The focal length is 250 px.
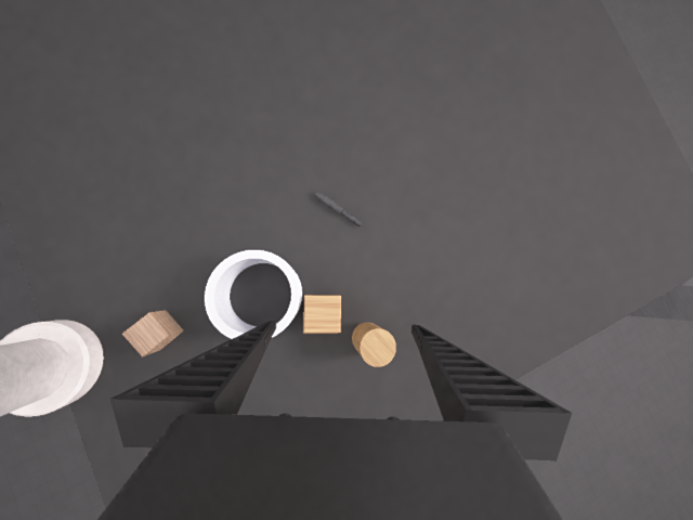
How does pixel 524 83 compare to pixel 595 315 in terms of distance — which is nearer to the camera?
pixel 595 315

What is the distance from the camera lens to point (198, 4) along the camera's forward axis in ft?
1.102

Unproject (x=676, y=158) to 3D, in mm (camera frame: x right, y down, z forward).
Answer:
(541, -166, 412)

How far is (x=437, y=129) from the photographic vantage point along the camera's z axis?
0.361m

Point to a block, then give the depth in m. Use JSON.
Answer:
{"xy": [153, 333], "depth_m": 0.254}

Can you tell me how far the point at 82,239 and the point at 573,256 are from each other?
63.2 cm

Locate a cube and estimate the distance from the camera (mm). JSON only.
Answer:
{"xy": [322, 313], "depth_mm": 270}

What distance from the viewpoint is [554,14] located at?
0.415 m

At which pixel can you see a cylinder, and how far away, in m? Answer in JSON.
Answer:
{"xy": [374, 343], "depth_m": 0.259}

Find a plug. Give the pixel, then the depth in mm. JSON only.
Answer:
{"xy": [336, 207], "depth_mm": 317}

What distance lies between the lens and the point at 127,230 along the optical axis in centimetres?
29.1

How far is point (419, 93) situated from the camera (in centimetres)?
36.4

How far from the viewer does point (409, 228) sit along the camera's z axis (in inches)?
13.27

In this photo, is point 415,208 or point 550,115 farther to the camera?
point 550,115

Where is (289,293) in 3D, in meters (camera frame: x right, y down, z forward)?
(-0.069, 0.040, 0.307)

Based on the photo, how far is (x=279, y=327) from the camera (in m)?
0.255

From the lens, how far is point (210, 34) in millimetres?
333

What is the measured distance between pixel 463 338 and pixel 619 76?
1.687 feet

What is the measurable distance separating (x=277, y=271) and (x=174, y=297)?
11.8 cm

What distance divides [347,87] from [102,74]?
304mm

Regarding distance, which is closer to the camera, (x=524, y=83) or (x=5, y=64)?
(x=5, y=64)
